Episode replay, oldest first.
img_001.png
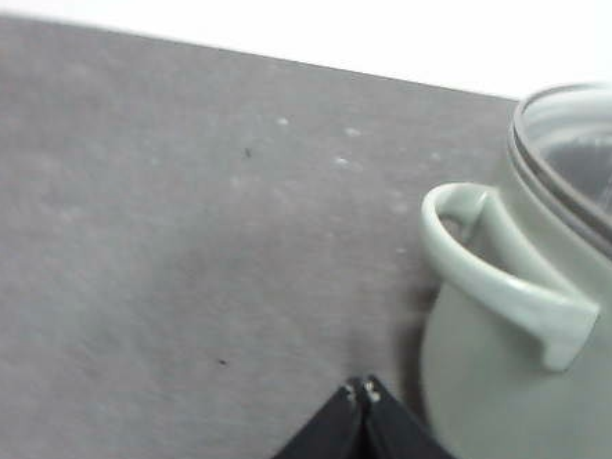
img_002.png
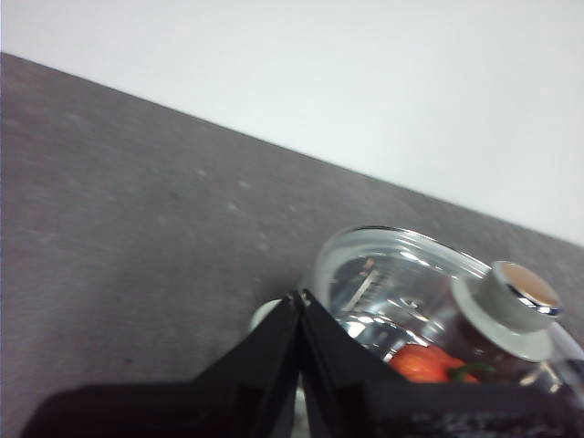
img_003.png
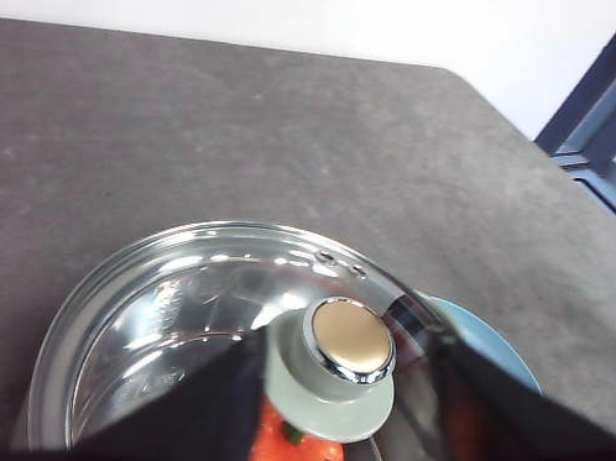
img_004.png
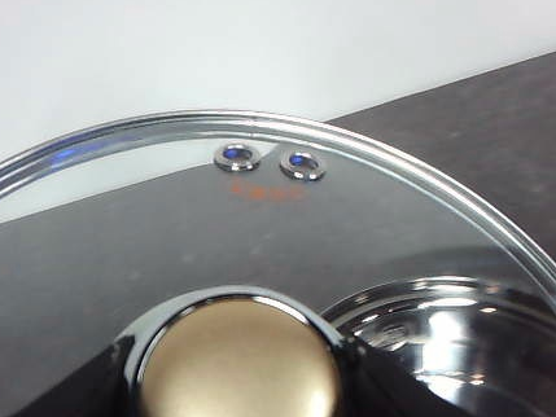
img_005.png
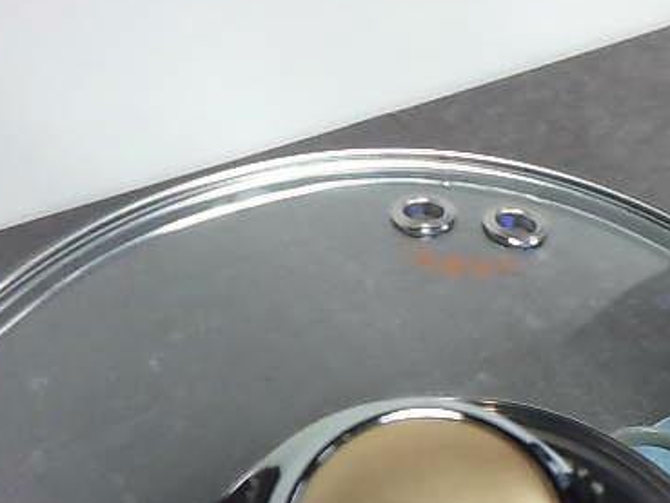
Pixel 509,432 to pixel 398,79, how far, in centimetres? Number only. 79.5
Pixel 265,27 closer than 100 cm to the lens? yes
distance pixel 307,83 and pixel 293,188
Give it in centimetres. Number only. 60.6
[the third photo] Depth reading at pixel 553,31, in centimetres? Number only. 118.4
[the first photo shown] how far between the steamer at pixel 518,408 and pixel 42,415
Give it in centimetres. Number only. 18.4
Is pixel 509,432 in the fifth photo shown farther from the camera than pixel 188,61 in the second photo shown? no
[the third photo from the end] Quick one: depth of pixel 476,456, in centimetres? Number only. 9.8
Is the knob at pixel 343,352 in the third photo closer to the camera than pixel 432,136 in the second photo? yes
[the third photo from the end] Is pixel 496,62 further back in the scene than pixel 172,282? yes
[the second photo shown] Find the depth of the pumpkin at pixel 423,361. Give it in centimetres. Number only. 30.2
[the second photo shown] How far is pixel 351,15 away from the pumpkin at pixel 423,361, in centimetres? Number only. 58.4
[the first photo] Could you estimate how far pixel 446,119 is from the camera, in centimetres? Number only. 66.0
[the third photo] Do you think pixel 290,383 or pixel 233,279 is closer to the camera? pixel 290,383
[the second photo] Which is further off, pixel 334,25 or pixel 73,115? pixel 334,25
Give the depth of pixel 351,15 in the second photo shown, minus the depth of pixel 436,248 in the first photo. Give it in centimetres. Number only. 50.0
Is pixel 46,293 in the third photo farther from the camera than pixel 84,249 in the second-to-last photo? no
